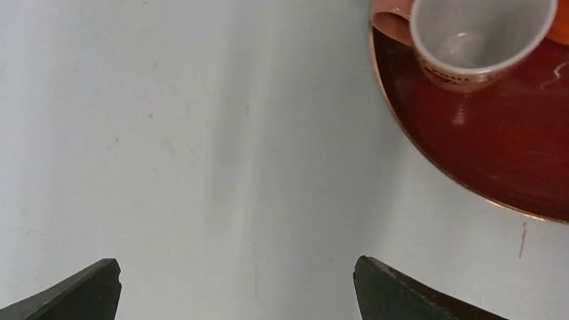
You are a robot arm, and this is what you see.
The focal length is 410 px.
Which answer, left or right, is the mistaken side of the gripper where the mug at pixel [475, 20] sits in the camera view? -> left
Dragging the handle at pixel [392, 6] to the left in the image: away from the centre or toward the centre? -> toward the centre
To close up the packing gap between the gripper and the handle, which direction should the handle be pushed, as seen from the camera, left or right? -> left
